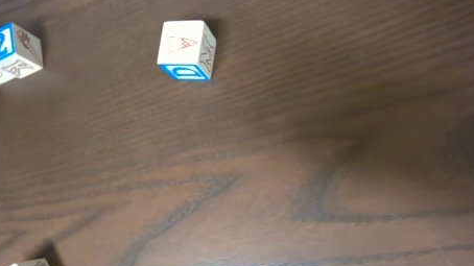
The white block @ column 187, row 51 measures 0.04 m across.
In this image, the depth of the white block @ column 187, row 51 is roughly 0.22 m.
